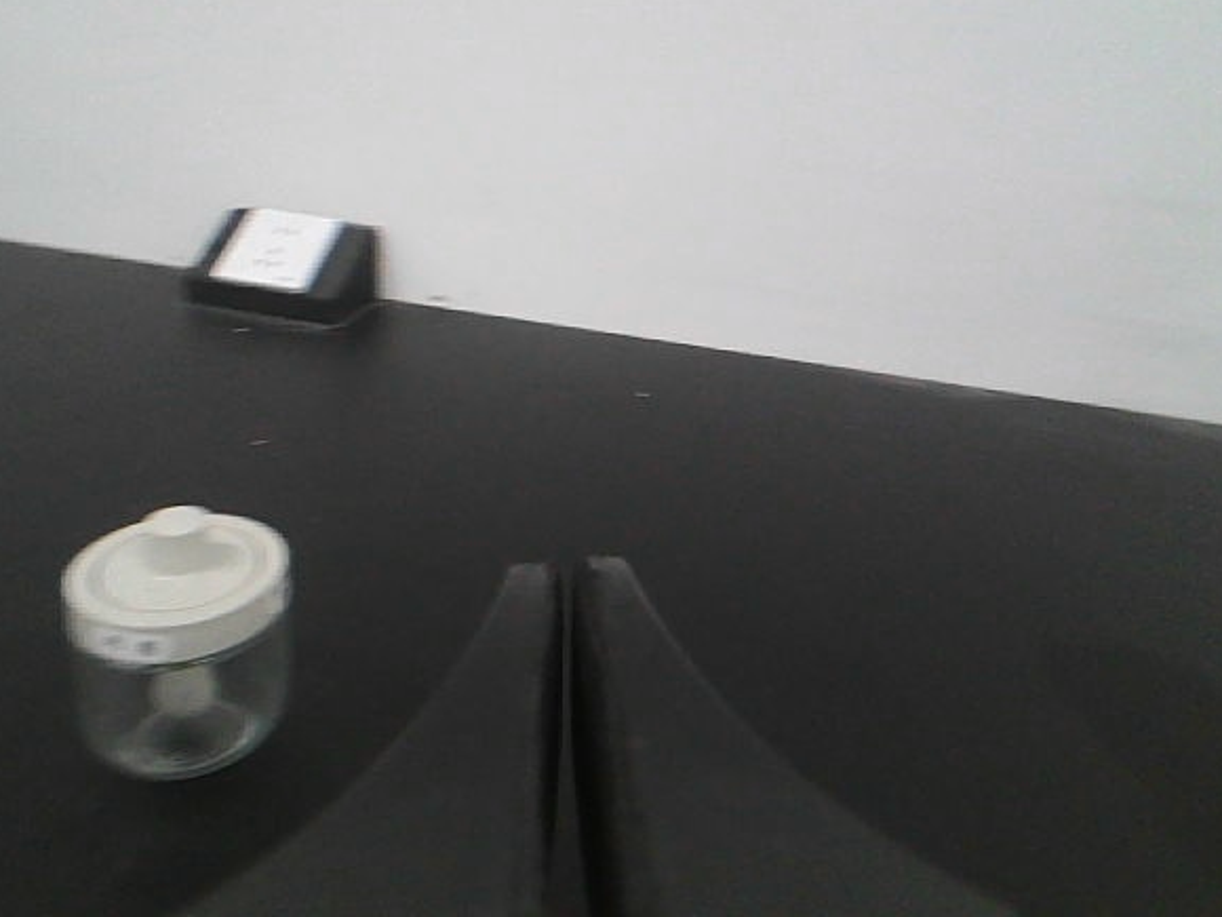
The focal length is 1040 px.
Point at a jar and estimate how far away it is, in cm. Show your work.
Position in the image: (175, 599)
Endpoints: (170, 509), (188, 776)
Size in the image = √((188 - 170)² + (776 - 509)²) = 268 px
Physical size ≈ 10.5 cm
Depth = focal length · physical size / size in the image = 1040 · 10.5 / 268 = 40.7 cm
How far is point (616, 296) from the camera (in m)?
0.915
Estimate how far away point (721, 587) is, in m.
0.571
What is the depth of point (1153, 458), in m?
0.755
